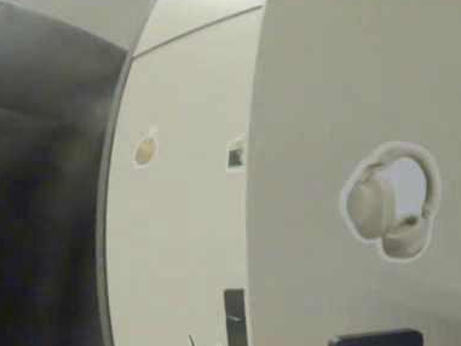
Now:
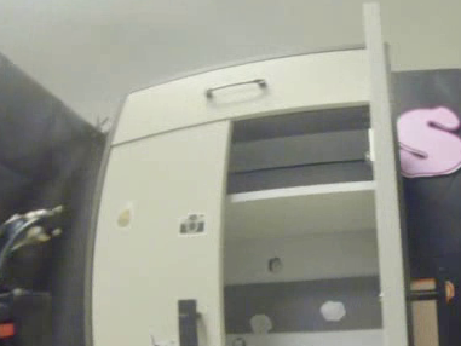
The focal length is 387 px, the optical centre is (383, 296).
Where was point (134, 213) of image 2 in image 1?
[159, 143]
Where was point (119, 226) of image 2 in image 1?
[139, 167]
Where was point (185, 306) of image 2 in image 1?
[233, 300]
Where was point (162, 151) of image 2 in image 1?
[202, 50]
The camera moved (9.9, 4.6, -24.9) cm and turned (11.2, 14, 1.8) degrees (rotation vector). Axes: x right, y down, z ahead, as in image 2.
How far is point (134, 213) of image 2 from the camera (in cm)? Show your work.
Same point in image 1: (159, 143)
Lens distortion: too large to triangulate
Estimated depth ~ 54.5 cm
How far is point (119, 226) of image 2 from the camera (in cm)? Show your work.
Same point in image 1: (139, 167)
Lens distortion: too large to triangulate
Estimated depth ~ 54.2 cm
